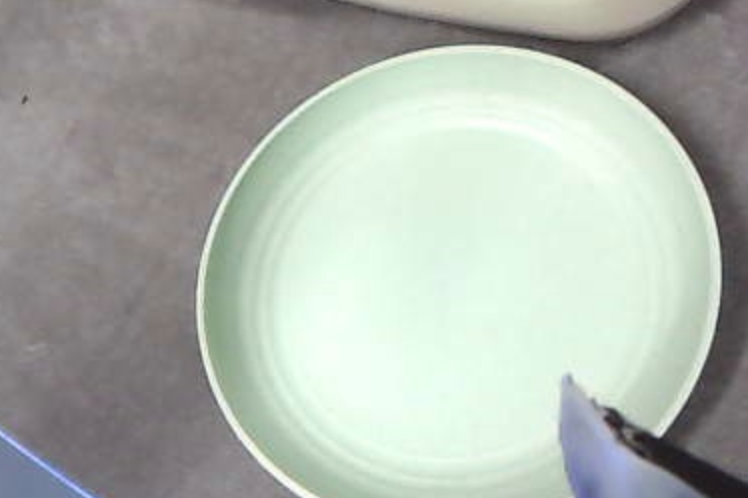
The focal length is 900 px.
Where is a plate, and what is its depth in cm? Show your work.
Location: (463, 289)
Opposite edges: (253, 456), (661, 121)
Size in pixels = √((661 - 253)² + (456 - 121)²) = 528 px
Real size ≈ 19.9 cm
Depth = focal length × real size / size in pixels = 900 × 19.9 / 528 = 33.9 cm
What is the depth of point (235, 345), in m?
0.378
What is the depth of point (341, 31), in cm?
43.8
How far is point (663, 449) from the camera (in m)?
0.114
